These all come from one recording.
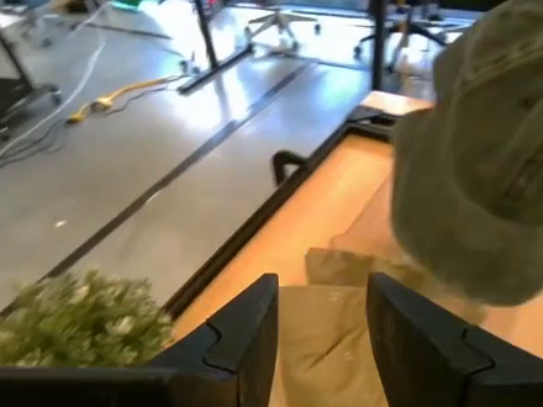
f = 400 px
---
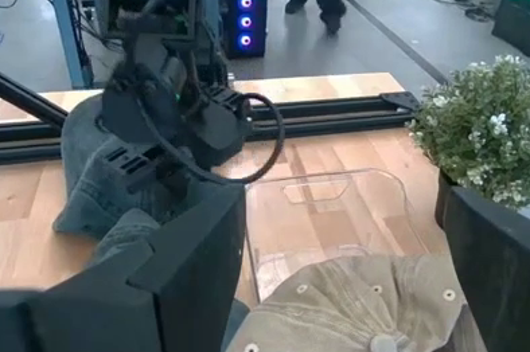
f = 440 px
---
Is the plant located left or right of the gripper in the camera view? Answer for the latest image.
Right
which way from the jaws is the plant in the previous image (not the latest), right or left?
Left
